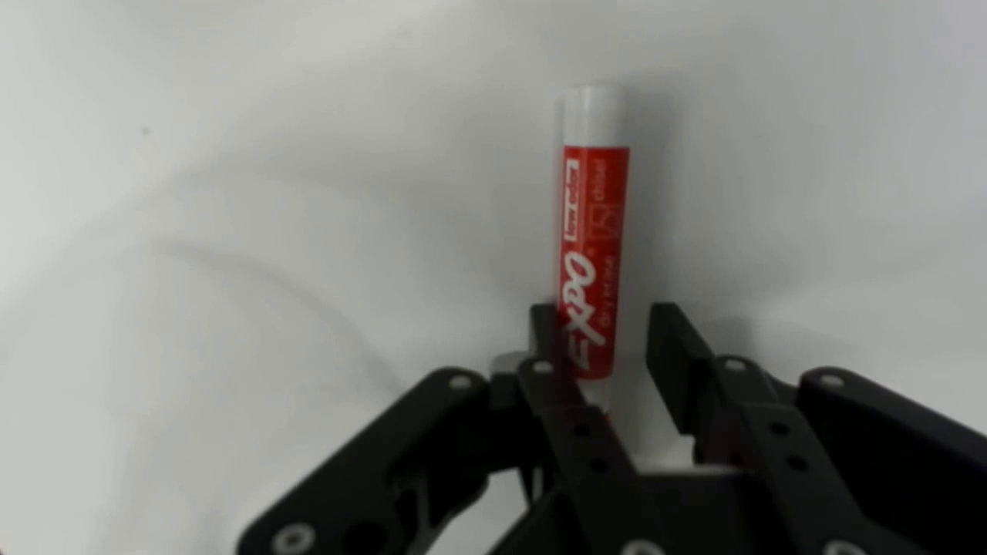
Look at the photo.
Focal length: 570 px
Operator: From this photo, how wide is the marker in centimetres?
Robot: 1.6 cm
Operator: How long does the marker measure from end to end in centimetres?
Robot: 7.7 cm
